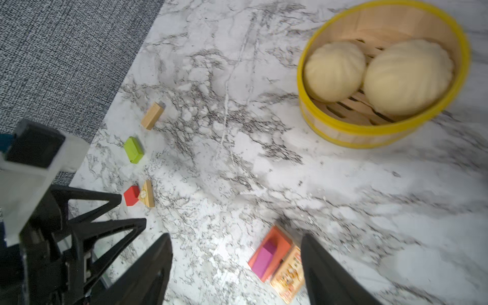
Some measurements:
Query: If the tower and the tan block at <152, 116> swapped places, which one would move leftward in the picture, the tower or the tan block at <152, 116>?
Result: The tower.
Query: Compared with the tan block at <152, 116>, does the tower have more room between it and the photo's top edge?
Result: Yes.
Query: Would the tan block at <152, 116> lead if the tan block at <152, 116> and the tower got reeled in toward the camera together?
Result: No.
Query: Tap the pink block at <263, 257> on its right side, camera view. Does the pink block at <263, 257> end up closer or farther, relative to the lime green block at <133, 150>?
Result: Closer.
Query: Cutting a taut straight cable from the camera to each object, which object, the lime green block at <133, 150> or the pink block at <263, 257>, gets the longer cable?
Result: The lime green block.
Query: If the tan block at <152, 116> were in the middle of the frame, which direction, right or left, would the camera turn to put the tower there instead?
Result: Right.
